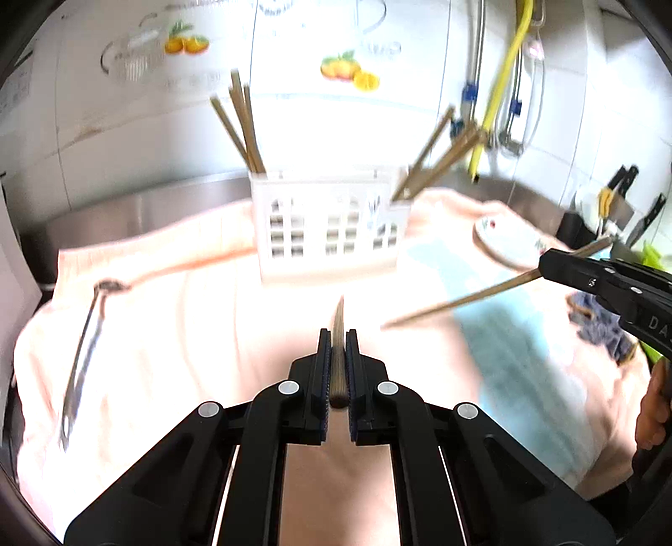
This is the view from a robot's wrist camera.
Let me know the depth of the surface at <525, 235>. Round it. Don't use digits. forty-seven centimetres
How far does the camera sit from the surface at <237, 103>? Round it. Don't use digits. sixteen centimetres
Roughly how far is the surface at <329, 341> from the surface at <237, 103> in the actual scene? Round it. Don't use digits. nineteen centimetres
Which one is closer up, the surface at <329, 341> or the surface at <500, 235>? the surface at <329, 341>
